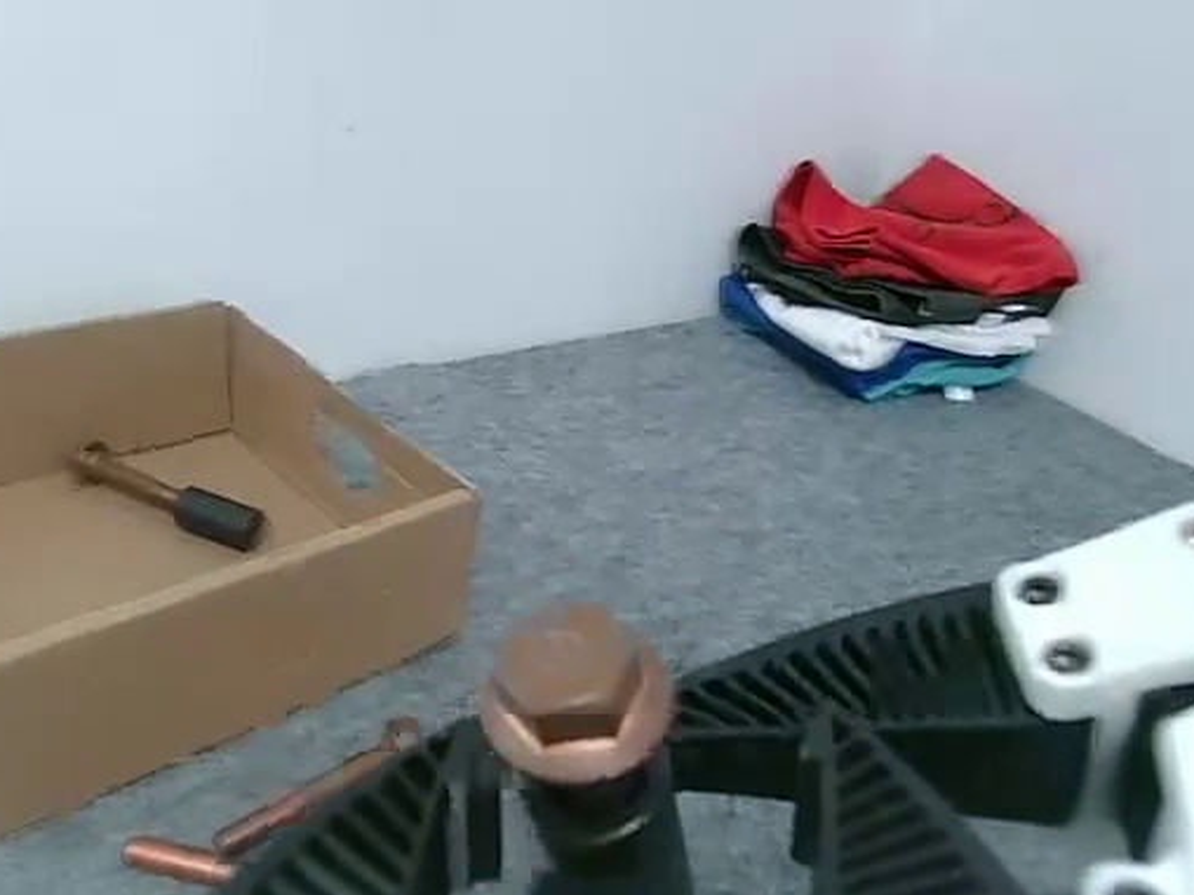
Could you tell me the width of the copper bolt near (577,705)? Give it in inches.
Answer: Looks like 0.8 inches.
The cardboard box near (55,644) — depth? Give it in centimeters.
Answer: Its depth is about 29.0 centimeters.
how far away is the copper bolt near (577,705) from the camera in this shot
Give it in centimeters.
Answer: The depth is 11.5 centimeters.
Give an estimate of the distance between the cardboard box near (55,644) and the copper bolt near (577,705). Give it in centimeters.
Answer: 22.4 centimeters
